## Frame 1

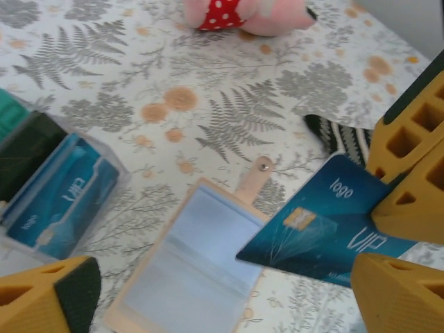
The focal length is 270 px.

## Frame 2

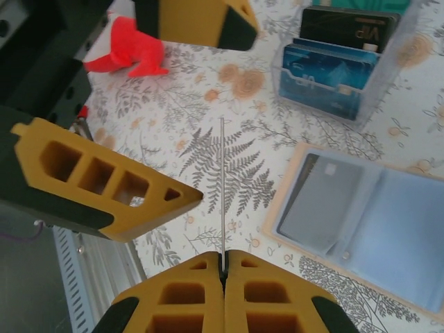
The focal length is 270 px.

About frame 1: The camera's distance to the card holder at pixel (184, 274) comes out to 24.8 centimeters.
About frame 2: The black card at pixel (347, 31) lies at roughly 25.0 centimeters from the camera.
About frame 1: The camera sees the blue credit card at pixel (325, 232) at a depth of 10.7 centimeters.
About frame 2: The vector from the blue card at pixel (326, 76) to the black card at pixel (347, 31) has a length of 4.2 centimeters.
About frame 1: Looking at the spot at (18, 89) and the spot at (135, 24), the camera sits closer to the spot at (18, 89).
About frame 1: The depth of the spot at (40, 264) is 23.2 centimeters.
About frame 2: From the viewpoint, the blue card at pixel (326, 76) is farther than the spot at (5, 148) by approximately 18.8 centimeters.
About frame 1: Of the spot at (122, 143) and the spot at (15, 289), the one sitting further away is the spot at (122, 143).
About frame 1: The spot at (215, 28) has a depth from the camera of 39.8 centimeters.
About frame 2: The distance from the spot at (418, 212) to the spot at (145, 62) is 40.3 centimeters.
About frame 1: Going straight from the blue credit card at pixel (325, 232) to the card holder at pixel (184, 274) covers 17.5 centimeters.
